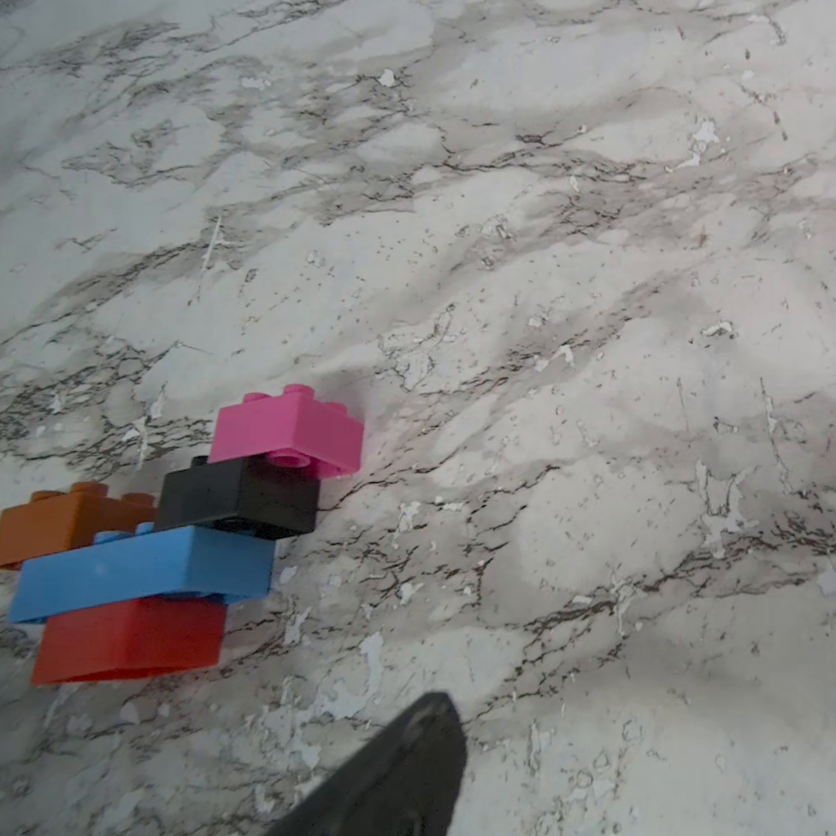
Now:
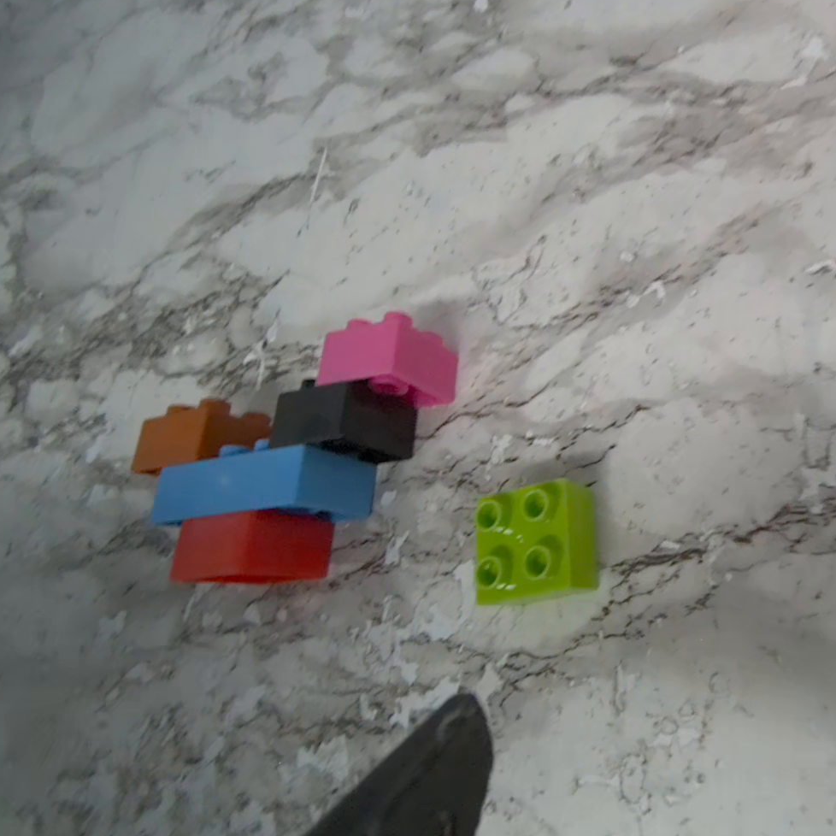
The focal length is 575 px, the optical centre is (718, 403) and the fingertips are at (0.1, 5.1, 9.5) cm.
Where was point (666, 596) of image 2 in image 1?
[578, 650]
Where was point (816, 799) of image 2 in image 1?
[726, 833]
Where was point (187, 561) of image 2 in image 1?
[52, 660]
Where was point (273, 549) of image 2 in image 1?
[155, 638]
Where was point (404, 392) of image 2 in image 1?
[306, 464]
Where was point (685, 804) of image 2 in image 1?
out of view
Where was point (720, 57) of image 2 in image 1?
[620, 137]
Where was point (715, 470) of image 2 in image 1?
[624, 524]
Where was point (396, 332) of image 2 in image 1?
[296, 405]
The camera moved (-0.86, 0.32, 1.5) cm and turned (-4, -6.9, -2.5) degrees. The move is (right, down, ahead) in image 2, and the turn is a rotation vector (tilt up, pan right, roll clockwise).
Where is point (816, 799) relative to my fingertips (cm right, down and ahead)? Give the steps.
Same point in image 1: (726, 833)
Lens distortion: small
With the camera's turn undone = (726, 833) rotated by (4, 6.9, 2.5) degrees = (776, 777)
Shift in x = 776 − 816 = -40 px
Pixels from centre = 776 − 718 = 58 px
Depth = (focal length × move right − pixels from centre × move ahead) / shift = (575 × (-0.86) − 58 × 1.5) / (-40) = (-494.5 − 87) / (-40) = -581.5 / (-40) = 14.5 cm
Right of the camera ≈ 2.5 cm
Down from the camera ≈ 9.3 cm
From the fingertips = (right, down, depth) − fingertips = (2.5, 9.3, 14.5) − (0.1, 5.1, 9.5) = (2.4, 4.2, 5.0) cm
Between the fingers? no
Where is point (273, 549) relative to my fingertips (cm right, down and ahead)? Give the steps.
Same point in image 1: (155, 638)
Lens distortion: small
With the camera's turn undone = (155, 638) rotated by (4, 6.9, 2.5) degrees = (280, 552)
Shift in x = 280 − 273 = 7 px, too small to triangulate
Depth by eye ≈ 19.4 cm
Right of the camera ≈ -15.1 cm
Down from the camera ≈ 4.6 cm
From the fingertips = (right, down, depth) − fingertips = (-15.1, 4.6, 19.4) − (0.1, 5.1, 9.5) = (-15.2, -0.5, 9.9) cm
Between the fingers? no
